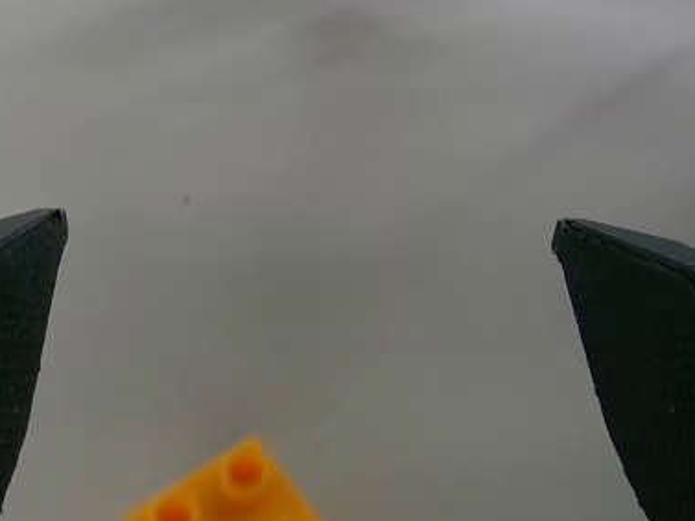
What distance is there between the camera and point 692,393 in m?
0.08

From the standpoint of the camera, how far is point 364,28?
0.34 metres

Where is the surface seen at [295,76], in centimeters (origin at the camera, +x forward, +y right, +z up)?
(30.7, -2.2, 7.9)

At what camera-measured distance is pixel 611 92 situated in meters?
0.32

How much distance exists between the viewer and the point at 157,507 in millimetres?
135

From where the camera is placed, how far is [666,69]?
0.34 meters

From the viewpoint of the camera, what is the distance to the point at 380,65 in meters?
0.32

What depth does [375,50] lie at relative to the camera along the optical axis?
0.33 meters

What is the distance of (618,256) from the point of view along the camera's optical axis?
0.09 metres

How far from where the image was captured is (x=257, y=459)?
0.14 metres
